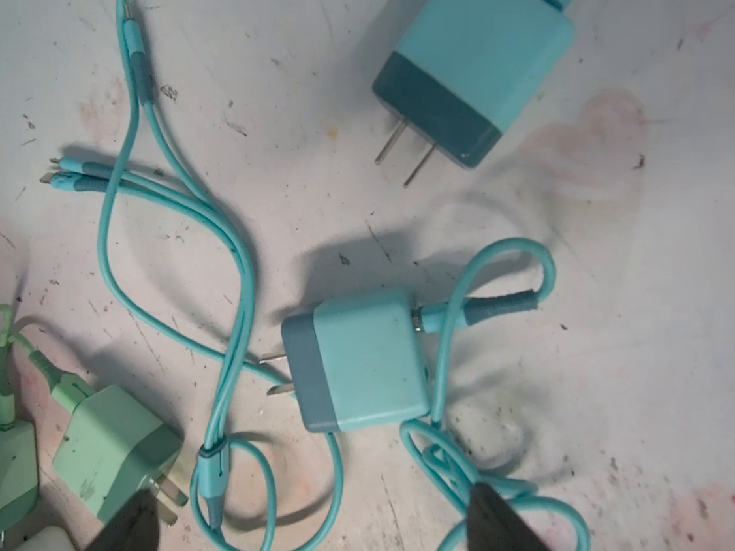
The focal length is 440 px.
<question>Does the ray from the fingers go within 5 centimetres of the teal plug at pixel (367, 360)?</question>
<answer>yep</answer>
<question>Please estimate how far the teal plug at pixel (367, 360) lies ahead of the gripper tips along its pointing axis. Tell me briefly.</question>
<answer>It's 5.6 centimetres.</answer>
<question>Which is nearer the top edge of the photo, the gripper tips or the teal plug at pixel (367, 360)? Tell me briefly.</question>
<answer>The teal plug at pixel (367, 360) is closer to the top edge than the gripper tips.</answer>
